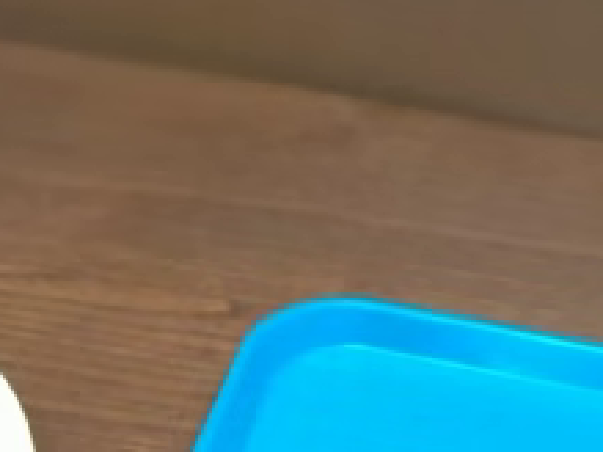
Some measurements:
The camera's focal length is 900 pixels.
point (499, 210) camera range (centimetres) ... 49.9
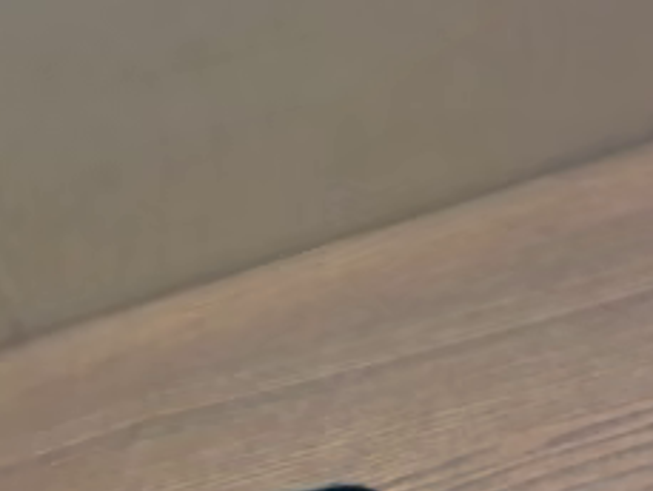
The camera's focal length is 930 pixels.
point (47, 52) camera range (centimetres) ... 54.3
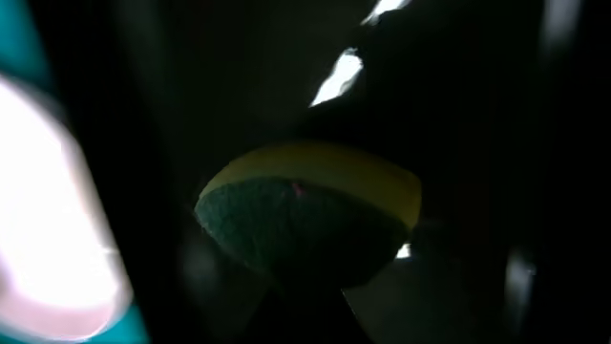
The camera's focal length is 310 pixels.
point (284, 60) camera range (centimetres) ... 12.3
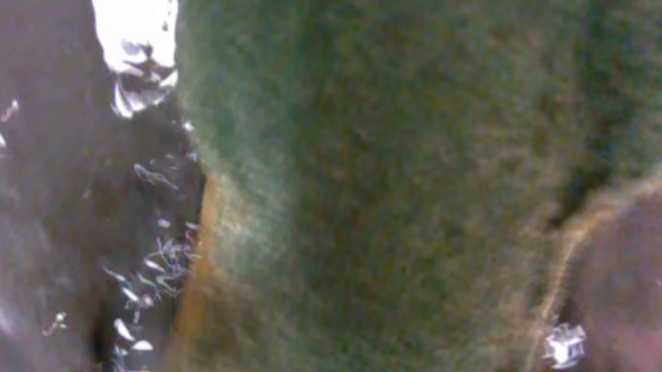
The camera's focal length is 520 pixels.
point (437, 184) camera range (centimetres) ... 7.0
